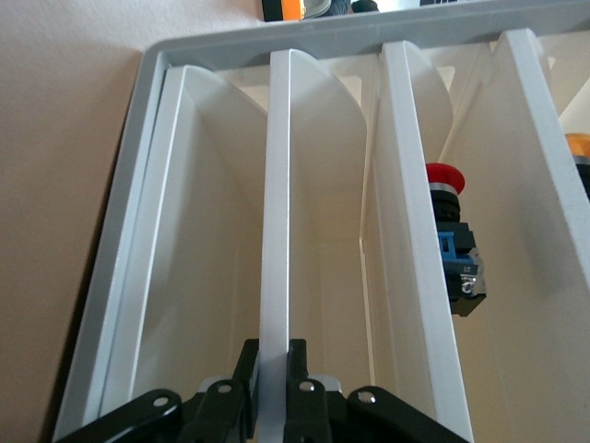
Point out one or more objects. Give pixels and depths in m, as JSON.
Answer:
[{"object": "drawer", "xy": [281, 232], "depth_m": 0.162}]

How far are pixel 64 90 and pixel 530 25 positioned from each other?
24.9cm

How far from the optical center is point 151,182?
18.5cm

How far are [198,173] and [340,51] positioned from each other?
11.8cm

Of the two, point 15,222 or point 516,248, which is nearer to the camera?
point 15,222

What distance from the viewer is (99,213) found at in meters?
0.176

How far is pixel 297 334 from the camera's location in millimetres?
173

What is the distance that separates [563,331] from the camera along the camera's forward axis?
0.156 meters

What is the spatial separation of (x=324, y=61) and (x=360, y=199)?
0.144 m

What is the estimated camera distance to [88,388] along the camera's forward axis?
0.462 feet

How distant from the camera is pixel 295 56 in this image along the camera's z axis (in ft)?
0.697

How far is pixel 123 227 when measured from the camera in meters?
0.169

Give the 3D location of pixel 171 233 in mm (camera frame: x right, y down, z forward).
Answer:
(-68, 5, 193)

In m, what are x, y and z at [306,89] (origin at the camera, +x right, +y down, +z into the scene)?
(0.006, -0.088, 0.231)

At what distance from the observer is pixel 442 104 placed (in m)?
0.250

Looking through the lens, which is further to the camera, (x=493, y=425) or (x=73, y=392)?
(x=493, y=425)

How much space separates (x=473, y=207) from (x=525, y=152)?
66mm

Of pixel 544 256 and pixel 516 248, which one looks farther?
pixel 516 248
